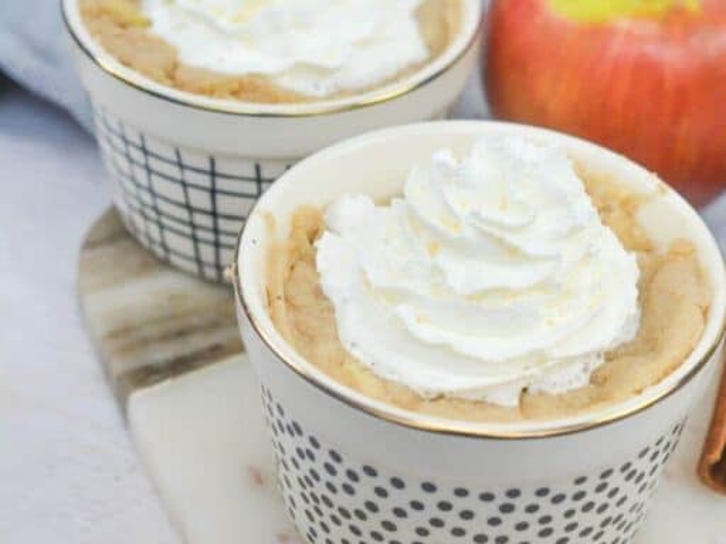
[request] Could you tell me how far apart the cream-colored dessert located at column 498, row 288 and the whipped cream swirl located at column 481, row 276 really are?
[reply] 0.4 centimeters
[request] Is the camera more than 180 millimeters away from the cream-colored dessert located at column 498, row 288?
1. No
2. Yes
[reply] 2. Yes
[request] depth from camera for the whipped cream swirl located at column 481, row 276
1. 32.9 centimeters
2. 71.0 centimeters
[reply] 1. 32.9 centimeters
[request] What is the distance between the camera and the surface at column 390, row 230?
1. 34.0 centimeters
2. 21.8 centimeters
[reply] 1. 34.0 centimeters
